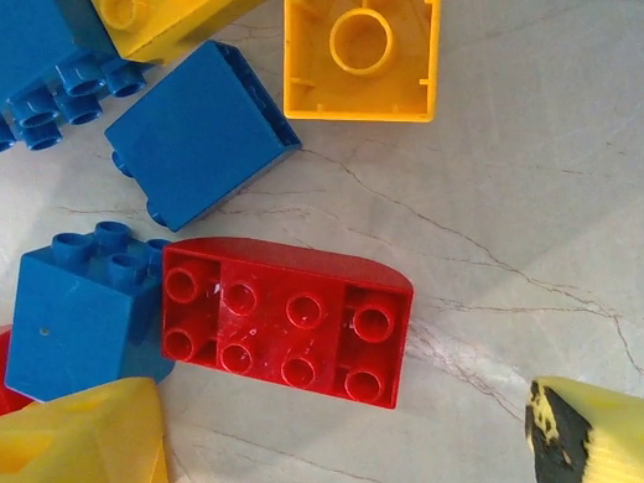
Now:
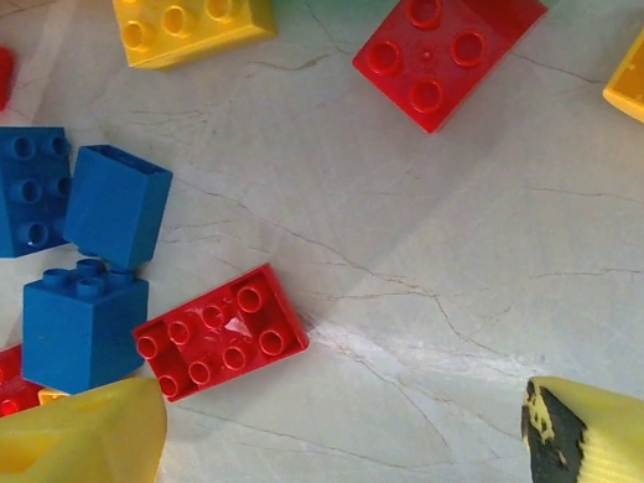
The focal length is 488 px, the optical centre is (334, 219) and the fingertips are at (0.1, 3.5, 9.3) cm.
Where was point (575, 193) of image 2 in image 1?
out of view
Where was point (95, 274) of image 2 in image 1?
[122, 246]
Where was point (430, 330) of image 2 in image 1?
[599, 361]
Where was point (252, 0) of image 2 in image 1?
out of view
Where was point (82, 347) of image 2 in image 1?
[101, 355]
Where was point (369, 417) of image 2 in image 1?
[490, 465]
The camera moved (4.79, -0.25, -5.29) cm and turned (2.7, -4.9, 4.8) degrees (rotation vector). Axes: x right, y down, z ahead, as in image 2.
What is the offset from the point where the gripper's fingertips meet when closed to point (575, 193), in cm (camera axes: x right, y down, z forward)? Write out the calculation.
Match in image 1: out of view, so can't triangulate
Estimated depth ≈ 14.8 cm
Right of the camera = (x - centre x) * depth / focal length = (575 - 334) * 14.8 / 488 = 7.3 cm
Down from the camera = (y - centre y) * depth / focal length = (193 - 219) * 14.8 / 488 = -0.8 cm
Offset = (right, down, depth) - fingertips = (7.3, -0.8, 14.8) - (0.1, 3.5, 9.3) = (7.2, -4.3, 5.5) cm
Between the fingers? no
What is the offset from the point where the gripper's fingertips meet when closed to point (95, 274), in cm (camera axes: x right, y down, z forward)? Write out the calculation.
Match in image 1: (122, 246)
Lens distortion: small
Without the rotation = (122, 246) rotated by (-2.7, 4.9, -4.8) degrees = (173, 283)
Shift in x = 173 - 95 = 78 px
Pixels from centre = 173 - 334 = -161 px
Depth = (focal length * move right - pixels from centre * move ahead) / shift = (488 * 4.79 - (-161) * (-5.29)) / 78 = (2337.52 - 851.69) / 78 = 1485.83 / 78 = 19.0 cm
Right of the camera = (x - centre x) * depth / focal length = (95 - 334) * 19.0 / 488 = -9.3 cm
Down from the camera = (y - centre y) * depth / focal length = (274 - 219) * 19.0 / 488 = 2.1 cm
Offset = (right, down, depth) - fingertips = (-9.3, 2.1, 19.0) - (0.1, 3.5, 9.3) = (-9.4, -1.4, 9.7) cm
Between the fingers? no
